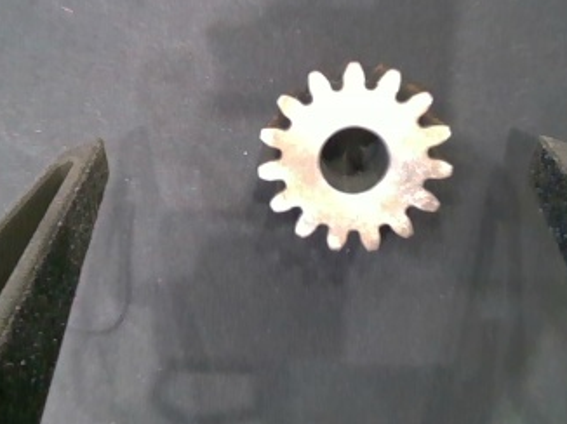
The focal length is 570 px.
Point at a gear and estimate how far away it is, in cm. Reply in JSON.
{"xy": [353, 165], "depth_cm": 14.5}
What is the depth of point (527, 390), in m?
0.158
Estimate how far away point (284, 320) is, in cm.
16.1
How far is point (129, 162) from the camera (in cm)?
15.4
